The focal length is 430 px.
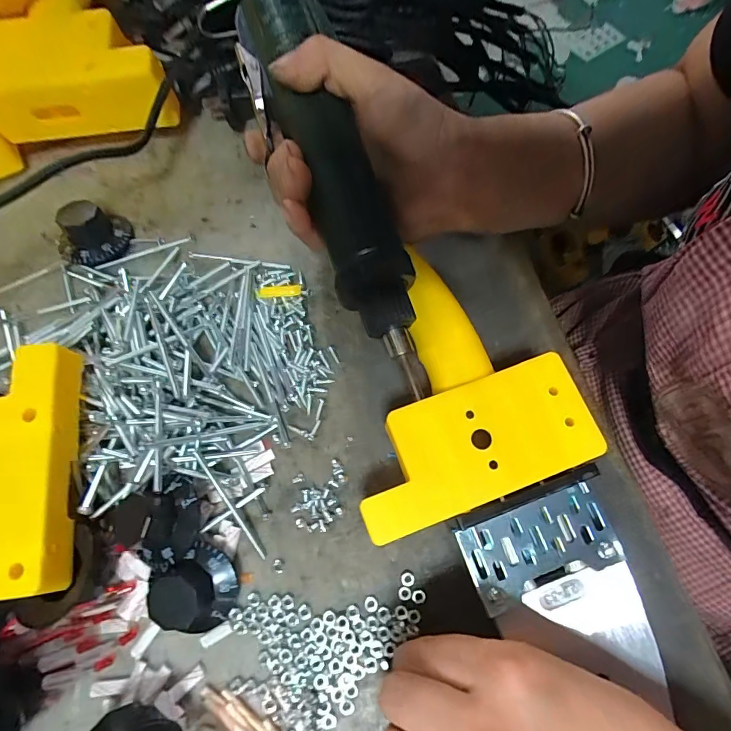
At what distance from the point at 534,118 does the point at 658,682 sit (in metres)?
0.31

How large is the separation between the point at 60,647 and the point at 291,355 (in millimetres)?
202

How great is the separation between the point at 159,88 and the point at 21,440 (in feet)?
0.78

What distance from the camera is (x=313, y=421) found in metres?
0.26

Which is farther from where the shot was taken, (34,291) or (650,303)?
(34,291)

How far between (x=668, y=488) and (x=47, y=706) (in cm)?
41.2

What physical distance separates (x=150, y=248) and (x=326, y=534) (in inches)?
9.17

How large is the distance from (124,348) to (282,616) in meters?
0.18

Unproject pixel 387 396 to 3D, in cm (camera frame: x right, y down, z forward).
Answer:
(1.4, 2.1, 26.8)

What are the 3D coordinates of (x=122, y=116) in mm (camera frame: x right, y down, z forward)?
(-170, -172, 327)

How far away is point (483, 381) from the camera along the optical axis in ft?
0.73

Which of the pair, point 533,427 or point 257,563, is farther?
point 257,563

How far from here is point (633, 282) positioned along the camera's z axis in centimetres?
40.1

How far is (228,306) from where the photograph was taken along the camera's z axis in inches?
11.60

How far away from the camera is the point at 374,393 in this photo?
10.59 inches

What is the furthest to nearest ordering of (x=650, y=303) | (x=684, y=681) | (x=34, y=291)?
1. (x=34, y=291)
2. (x=650, y=303)
3. (x=684, y=681)

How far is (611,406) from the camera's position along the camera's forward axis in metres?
0.34

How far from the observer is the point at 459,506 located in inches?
7.93

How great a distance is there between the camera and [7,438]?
0.22 meters

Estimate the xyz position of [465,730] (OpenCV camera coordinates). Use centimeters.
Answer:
(3.5, 12.6, 13.8)

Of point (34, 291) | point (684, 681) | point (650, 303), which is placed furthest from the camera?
point (34, 291)

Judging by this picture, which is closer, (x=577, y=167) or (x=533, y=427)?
(x=533, y=427)

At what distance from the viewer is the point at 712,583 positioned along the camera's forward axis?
0.29 m
